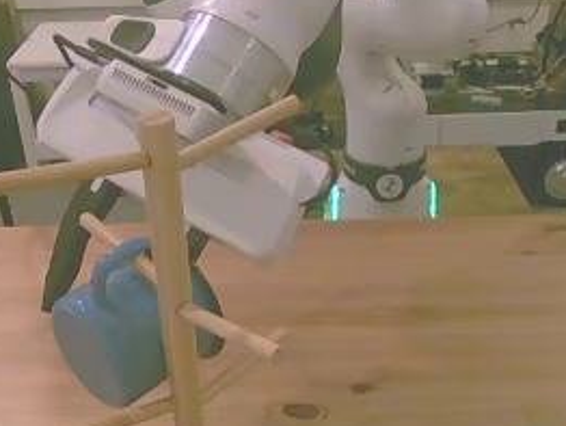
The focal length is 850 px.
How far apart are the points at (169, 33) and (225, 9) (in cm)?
4.2
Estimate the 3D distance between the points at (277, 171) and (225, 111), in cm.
5.8
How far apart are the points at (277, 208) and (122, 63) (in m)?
0.15
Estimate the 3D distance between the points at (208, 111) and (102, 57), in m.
0.09
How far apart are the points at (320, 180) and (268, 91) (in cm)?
7.1
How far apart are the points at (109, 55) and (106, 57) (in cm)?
0.2
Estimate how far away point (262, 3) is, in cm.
56.1
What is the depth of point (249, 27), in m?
0.56
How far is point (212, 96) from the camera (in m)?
0.56
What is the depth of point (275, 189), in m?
0.55
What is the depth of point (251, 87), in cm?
56.3
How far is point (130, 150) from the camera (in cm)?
58.2
